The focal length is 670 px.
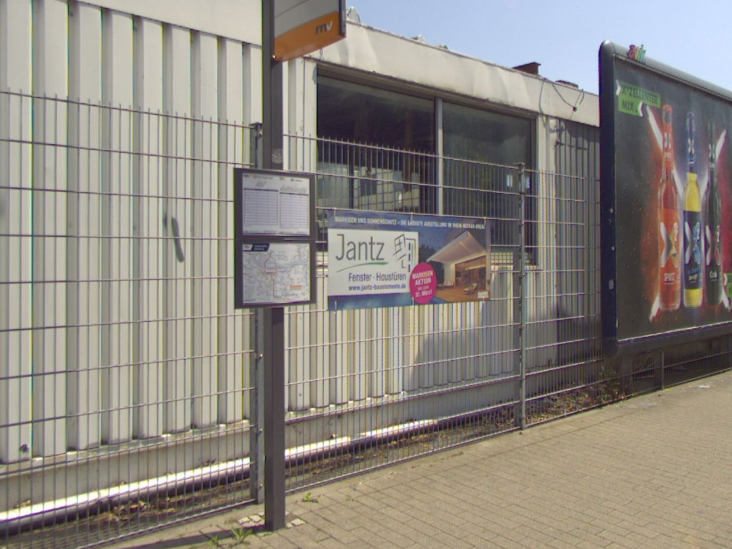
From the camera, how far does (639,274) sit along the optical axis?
21.6 feet

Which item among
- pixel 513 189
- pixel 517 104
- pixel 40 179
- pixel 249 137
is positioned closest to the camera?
pixel 40 179

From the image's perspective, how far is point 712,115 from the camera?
7757mm

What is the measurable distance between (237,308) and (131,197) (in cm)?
96

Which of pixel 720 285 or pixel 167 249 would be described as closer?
pixel 167 249

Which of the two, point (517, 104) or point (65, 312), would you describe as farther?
point (517, 104)

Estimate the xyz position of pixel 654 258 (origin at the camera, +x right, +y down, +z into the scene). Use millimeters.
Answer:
(2864, -153, 6840)

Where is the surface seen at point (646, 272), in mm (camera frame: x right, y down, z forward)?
(2731, -20, 6704)

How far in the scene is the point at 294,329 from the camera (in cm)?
451

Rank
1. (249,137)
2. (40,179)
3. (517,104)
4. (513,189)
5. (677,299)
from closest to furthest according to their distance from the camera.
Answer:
(40,179), (249,137), (513,189), (517,104), (677,299)

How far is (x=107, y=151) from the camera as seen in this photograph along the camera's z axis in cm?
369

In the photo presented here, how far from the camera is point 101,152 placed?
345 centimetres

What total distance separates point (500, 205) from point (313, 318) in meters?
1.77

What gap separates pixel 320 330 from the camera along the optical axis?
4.67m

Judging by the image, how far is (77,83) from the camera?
358cm

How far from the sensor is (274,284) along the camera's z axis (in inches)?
133

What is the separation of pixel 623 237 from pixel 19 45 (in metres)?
5.28

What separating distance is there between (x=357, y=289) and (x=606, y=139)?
10.6 ft

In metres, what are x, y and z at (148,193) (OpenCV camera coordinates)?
(-1.26, -0.45, 3.81)

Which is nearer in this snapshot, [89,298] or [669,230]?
[89,298]

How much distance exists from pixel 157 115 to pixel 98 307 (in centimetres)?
112

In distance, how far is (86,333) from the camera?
142 inches

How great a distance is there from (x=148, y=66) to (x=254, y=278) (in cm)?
148
